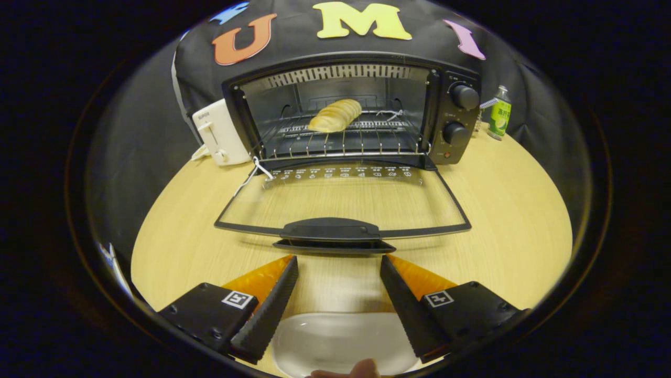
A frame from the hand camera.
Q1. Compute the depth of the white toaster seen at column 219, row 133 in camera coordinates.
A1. Approximately 24.5 cm.

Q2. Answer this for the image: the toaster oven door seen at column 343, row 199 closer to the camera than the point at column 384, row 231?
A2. No.

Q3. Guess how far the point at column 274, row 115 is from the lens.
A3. Approximately 26.9 cm.

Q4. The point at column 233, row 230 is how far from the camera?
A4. Approximately 15.0 cm.

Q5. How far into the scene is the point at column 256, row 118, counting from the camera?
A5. Approximately 21.0 cm.

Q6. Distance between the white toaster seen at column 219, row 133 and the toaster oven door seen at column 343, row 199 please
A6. Approximately 27.2 cm.

